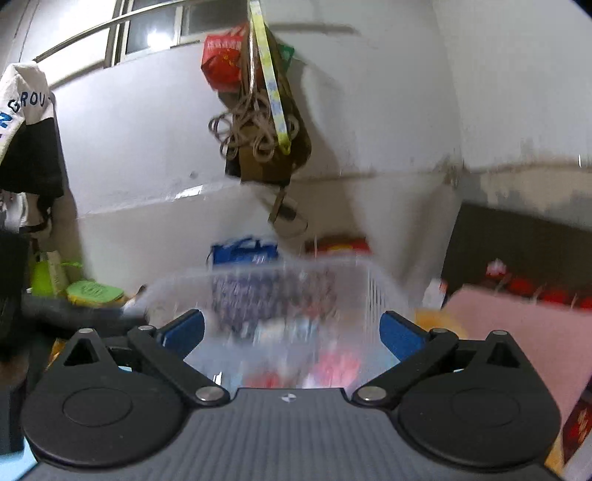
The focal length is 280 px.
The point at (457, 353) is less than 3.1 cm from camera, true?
No
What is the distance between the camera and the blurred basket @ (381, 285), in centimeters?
The camera is 25.8 cm from the blurred basket @ (381, 285).
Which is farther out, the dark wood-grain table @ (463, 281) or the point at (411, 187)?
I don't see the dark wood-grain table anywhere in the frame.
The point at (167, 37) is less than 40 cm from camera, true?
No
